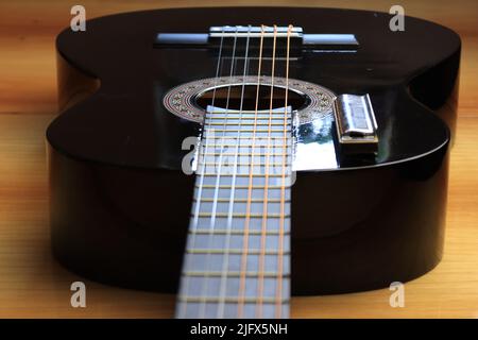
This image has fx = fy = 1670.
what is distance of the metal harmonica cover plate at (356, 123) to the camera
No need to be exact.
Approximately 128 cm.
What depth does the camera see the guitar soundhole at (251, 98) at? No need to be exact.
About 143 cm from the camera.
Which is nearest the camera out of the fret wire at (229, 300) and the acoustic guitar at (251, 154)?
Pretty sure it's the fret wire.
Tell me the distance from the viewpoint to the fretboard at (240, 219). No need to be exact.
About 111 cm.
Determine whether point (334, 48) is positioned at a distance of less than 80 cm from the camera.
No
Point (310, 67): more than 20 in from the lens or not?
Yes
